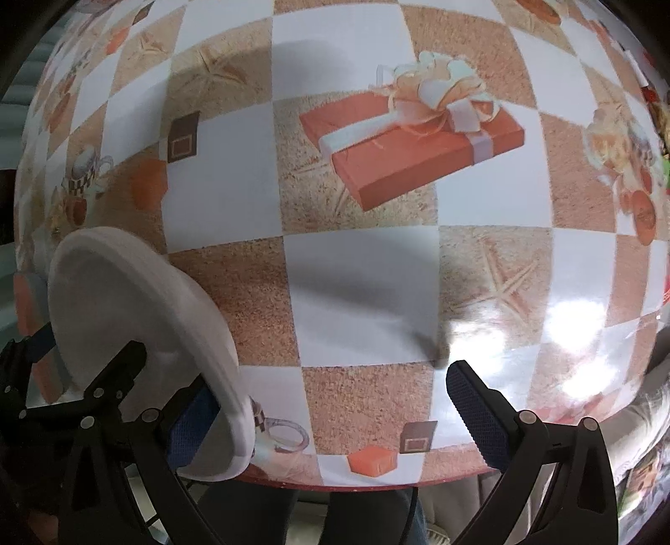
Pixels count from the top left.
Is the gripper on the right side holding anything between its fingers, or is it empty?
The gripper on the right is empty, with nothing held at its visible finger.
Camera distance of the surface at (357, 173)? Reply in plain English.
Approximately 9.2 cm.
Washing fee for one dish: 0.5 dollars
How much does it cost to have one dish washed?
Washing one dish costs 0.5 dollars.
Depth check: is the table at pixel (364, 293) in front of the surface at (285, 436) from the camera's point of view? (yes/no)
yes
Please tell me the depth of the surface at (368, 115) as seen from the camera. Reply in plain English.
Approximately 8.6 cm.
Depth-wise, the surface at (261, 399) or the surface at (381, 320): which comes first? Reply in plain English.
That would be the surface at (381, 320).
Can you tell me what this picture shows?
A wide-angle view looks down on a table with a checkered cover printed with starfish and gift boxes, with a pale dish tilted beside a black gripper on the left and another black gripper finger on the right.
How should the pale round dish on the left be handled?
Grip its rim gently and keep it steady.
